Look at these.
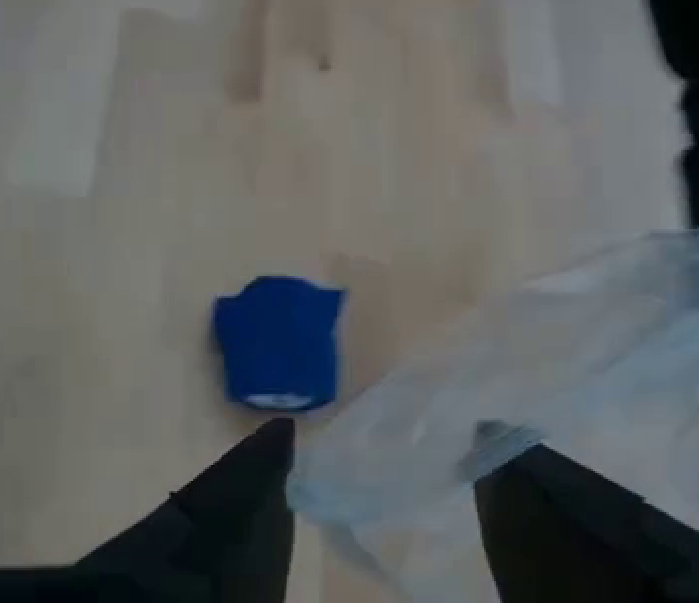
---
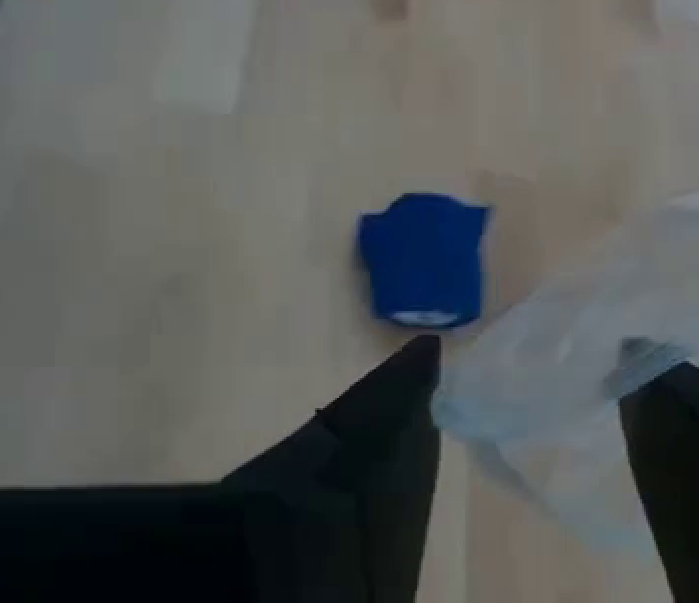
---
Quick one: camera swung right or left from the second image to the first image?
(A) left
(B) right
(B)
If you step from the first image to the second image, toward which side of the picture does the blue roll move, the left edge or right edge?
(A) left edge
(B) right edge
(B)
